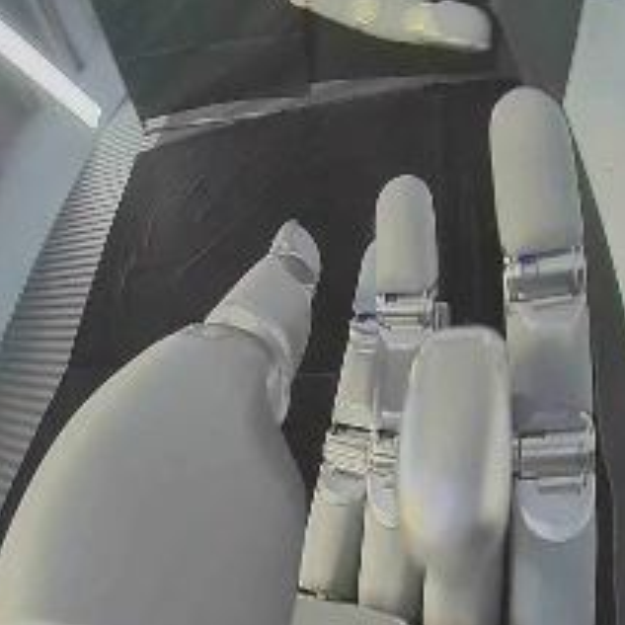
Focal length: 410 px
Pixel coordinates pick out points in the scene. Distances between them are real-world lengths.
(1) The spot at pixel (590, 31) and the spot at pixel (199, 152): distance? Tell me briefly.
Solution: About 1.288 meters, straight-line.
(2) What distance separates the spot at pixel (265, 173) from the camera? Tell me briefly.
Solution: It's 1.189 meters away.
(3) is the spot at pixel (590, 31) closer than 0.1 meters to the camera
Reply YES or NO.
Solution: NO
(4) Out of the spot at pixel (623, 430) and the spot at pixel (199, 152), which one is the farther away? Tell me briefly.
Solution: That would be the spot at pixel (199, 152).
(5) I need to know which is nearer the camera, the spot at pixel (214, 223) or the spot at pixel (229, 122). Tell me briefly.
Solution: The spot at pixel (214, 223) is closer to the camera.
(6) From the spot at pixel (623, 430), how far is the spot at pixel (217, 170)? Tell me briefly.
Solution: approx 1.245 meters
